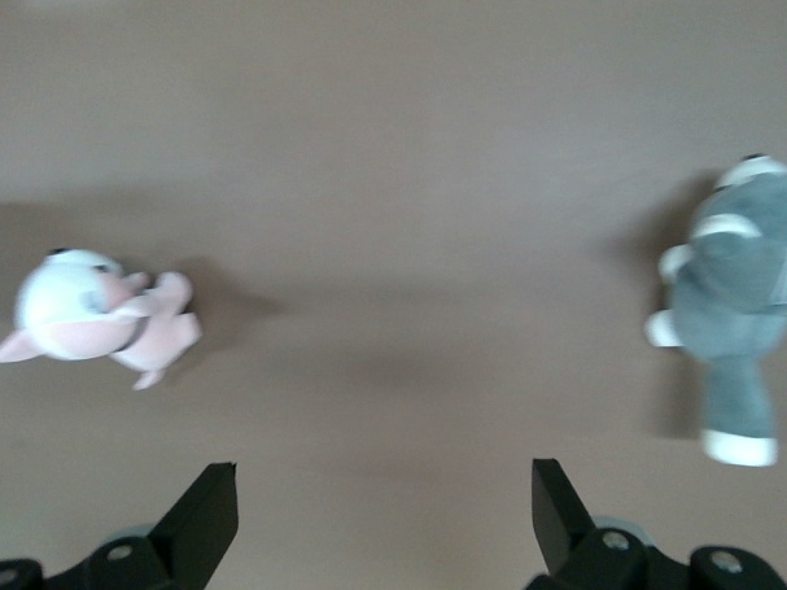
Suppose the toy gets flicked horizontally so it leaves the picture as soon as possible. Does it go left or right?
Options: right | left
right
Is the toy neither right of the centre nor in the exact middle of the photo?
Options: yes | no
no
